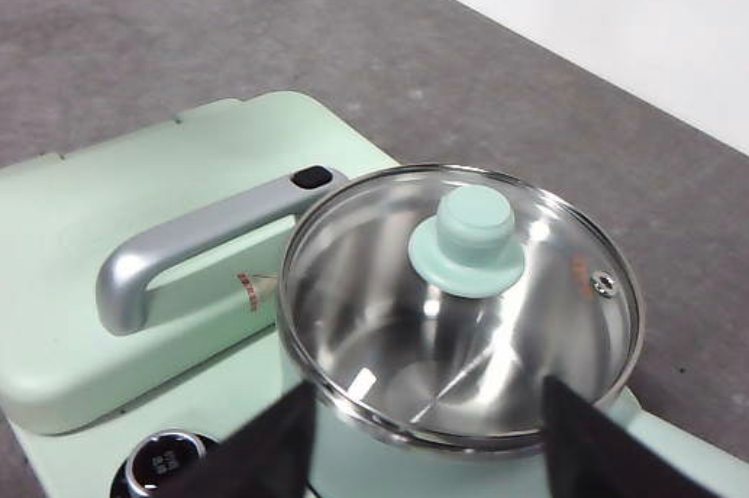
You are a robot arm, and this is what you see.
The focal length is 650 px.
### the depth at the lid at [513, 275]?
0.268m, roughly.

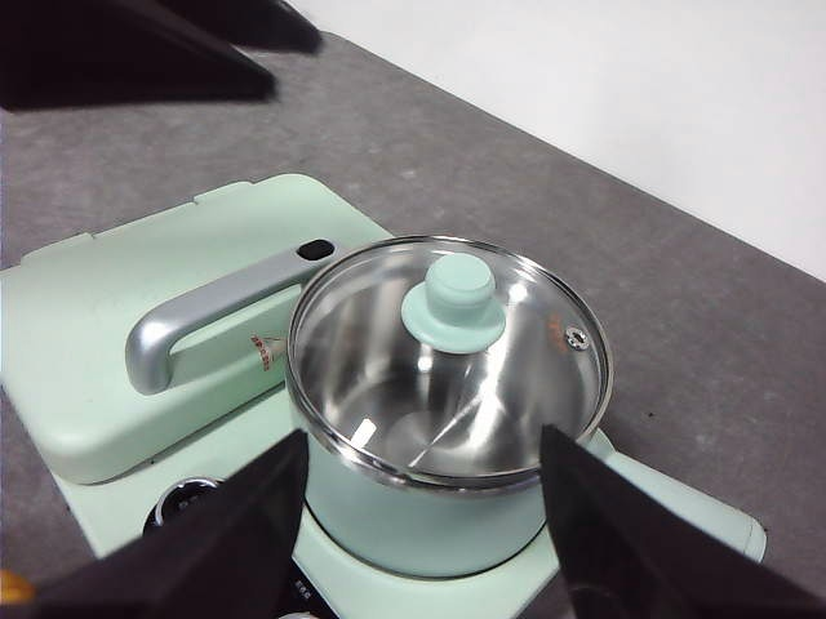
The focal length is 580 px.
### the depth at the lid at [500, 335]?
0.270m, roughly.

